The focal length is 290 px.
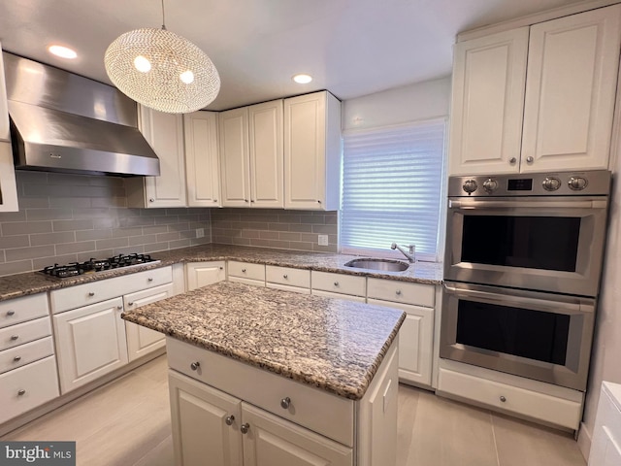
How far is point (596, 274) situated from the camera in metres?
1.47

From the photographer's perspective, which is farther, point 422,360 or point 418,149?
point 418,149

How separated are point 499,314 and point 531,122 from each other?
3.63 feet

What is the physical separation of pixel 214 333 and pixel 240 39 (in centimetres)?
167

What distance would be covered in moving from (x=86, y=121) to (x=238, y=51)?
50.3 inches

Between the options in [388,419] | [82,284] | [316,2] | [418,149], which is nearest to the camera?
[388,419]

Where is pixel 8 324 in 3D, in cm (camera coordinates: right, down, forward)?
(-179, 54, 169)

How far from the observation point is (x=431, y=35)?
169cm

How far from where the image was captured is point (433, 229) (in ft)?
8.21

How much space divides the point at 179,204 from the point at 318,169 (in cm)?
143

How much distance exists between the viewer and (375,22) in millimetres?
1562

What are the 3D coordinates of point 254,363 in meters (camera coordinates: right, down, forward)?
(-0.18, 0.42, 0.91)

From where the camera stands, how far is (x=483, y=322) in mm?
1766

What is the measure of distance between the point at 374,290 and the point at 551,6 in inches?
74.8

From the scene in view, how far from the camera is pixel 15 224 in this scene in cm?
206

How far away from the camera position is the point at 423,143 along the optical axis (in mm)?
2469

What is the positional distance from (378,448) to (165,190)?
8.57ft

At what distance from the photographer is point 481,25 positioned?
5.32 ft

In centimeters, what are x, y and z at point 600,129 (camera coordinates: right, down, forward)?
(145, -52, 143)

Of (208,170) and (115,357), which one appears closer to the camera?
(115,357)

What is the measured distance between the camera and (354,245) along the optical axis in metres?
2.90

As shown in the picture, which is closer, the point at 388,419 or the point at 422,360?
the point at 388,419

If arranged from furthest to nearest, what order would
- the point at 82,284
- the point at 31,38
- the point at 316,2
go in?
the point at 82,284 → the point at 31,38 → the point at 316,2
